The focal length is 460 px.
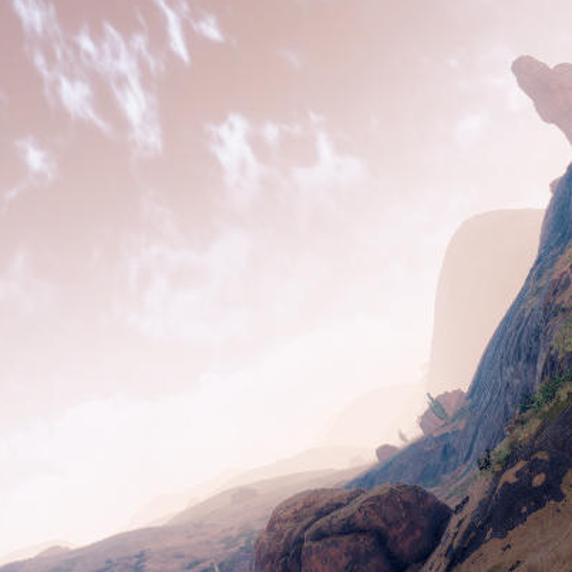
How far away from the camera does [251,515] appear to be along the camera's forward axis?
267ft

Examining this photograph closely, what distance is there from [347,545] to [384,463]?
4781 centimetres

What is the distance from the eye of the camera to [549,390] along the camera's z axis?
16.9m

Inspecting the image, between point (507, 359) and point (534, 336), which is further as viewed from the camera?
point (507, 359)

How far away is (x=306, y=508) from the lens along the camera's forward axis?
2356 centimetres

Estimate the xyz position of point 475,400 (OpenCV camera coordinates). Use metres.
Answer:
(22.20, 12.78, 53.41)

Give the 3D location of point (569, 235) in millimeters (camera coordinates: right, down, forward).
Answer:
(32177, -5876, 48632)

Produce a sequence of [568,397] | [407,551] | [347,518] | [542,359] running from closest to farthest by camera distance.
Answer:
[568,397], [407,551], [347,518], [542,359]

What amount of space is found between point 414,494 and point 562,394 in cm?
739

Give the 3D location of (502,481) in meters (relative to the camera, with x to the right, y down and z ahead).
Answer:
(7.25, 6.30, 15.58)

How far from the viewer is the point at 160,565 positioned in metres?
69.5

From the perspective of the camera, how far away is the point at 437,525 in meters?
19.0

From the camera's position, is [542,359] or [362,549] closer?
[362,549]

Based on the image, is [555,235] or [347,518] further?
[555,235]

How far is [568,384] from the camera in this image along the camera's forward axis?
1631 cm

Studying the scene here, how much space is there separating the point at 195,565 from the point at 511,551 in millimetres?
62138

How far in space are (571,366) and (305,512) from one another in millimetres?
13512

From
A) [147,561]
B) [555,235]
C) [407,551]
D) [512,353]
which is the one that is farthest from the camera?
[147,561]

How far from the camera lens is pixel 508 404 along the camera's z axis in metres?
38.4

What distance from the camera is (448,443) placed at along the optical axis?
2092 inches

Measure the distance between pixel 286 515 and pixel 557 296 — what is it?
66.8ft

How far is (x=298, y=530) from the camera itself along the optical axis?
861 inches

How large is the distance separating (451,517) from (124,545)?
7388 cm
